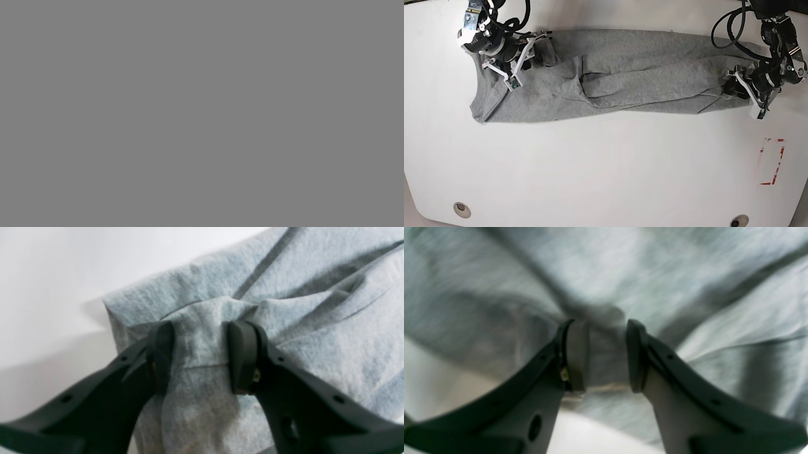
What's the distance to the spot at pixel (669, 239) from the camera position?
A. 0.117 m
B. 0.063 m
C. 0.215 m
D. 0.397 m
A

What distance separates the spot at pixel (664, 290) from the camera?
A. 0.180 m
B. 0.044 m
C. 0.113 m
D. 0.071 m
C

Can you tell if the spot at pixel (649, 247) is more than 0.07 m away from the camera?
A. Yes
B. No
A

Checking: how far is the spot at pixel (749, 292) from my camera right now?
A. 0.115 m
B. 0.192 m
A

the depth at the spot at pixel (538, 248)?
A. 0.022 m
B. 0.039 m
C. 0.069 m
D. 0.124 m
D

